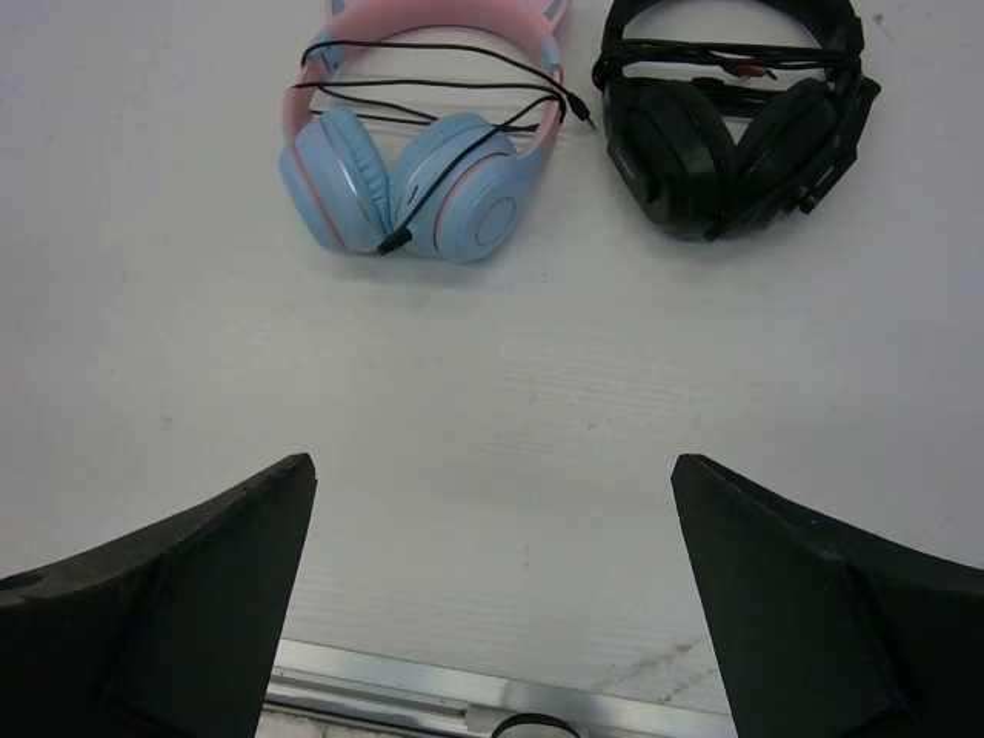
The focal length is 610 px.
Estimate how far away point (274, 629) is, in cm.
12.3
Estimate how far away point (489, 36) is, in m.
0.43
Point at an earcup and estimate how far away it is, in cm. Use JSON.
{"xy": [354, 142], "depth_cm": 33.1}
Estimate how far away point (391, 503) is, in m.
0.36
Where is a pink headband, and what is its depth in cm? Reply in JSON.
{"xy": [520, 22], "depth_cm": 40.3}
